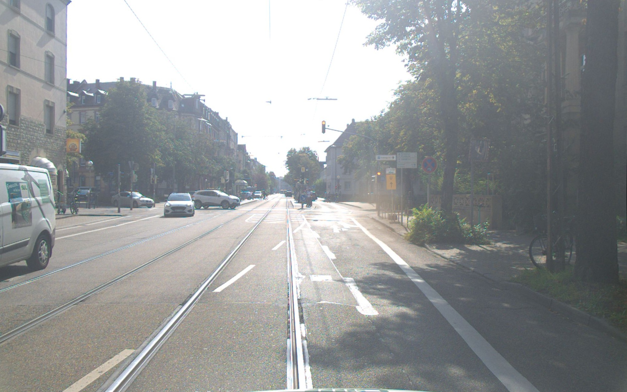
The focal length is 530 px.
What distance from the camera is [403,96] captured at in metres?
46.3

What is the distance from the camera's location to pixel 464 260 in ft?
43.7

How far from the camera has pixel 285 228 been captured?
22374 millimetres

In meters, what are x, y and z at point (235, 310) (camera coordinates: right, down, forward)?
(-1.08, 1.46, 6.89)

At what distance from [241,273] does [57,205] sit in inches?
172

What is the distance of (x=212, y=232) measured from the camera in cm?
2000

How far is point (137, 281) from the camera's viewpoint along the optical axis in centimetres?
906

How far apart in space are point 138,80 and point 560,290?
5884 centimetres

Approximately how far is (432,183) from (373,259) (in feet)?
65.4

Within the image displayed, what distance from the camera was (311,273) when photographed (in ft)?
33.2

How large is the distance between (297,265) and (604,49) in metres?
6.67

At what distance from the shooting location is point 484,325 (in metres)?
6.47

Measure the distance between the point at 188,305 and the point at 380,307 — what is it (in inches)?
103

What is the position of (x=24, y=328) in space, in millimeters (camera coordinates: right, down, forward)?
(-3389, 1493, 6072)

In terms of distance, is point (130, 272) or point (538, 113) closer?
point (130, 272)

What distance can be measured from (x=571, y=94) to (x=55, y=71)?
3483 centimetres

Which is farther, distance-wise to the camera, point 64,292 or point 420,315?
point 64,292

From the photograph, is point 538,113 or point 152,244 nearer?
point 152,244

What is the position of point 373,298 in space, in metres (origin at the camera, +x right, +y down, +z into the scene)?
(0.81, 1.49, 7.80)

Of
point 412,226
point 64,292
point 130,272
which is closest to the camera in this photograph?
point 64,292

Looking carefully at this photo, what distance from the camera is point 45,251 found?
1048 cm

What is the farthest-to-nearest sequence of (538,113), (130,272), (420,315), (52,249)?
(538,113) > (52,249) > (130,272) > (420,315)

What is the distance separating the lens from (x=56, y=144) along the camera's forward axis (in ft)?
129
